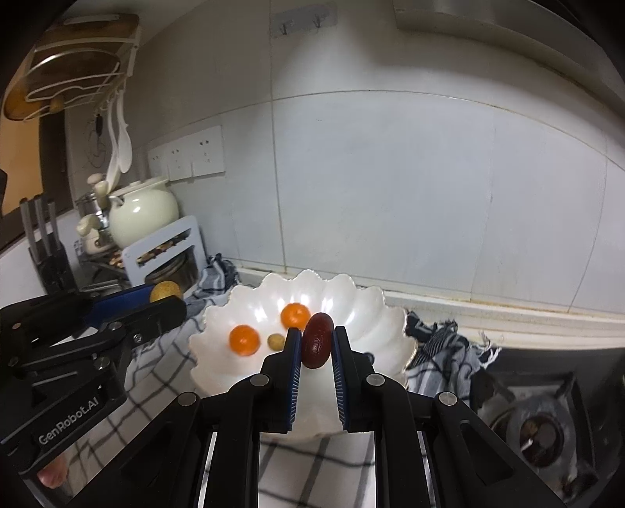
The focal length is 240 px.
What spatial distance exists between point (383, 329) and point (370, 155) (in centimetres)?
24.5

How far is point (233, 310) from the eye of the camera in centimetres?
34.9

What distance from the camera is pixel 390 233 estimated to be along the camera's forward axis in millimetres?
350

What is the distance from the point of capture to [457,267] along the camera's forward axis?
1.095 feet

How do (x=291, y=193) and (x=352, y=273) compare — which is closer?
(x=291, y=193)

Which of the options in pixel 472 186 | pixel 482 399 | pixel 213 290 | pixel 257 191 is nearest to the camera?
pixel 482 399

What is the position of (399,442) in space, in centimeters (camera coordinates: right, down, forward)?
(2.2, 4.6, 4.8)

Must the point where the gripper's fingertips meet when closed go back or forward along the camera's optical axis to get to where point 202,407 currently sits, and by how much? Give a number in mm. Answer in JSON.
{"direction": "back", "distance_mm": 65}

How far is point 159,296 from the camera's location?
118 mm

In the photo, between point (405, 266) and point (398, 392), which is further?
point (405, 266)

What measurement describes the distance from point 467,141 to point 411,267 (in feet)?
0.704

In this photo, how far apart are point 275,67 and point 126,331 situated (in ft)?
1.289

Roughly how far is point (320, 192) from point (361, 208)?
68 millimetres

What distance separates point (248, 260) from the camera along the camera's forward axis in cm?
47.5

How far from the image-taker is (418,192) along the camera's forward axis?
305 mm

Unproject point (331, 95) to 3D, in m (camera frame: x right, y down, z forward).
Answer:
(0.022, -0.246, 0.277)

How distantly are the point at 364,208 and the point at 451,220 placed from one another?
0.434 feet

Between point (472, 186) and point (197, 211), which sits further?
point (197, 211)

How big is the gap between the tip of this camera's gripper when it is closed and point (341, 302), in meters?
0.259

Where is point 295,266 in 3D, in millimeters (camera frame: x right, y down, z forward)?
(-39, -4, 442)

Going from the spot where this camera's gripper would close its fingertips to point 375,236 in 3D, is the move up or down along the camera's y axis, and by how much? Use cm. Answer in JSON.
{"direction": "up", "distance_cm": 8.6}

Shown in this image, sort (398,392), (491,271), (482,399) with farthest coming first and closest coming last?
(491,271) > (482,399) > (398,392)

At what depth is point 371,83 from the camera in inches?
9.87

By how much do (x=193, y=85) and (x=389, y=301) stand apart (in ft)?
1.817

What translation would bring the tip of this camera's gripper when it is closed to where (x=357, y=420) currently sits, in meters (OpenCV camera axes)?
(0.012, 0.012, -0.065)

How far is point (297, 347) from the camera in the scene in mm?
102

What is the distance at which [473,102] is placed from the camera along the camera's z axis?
0.212 m
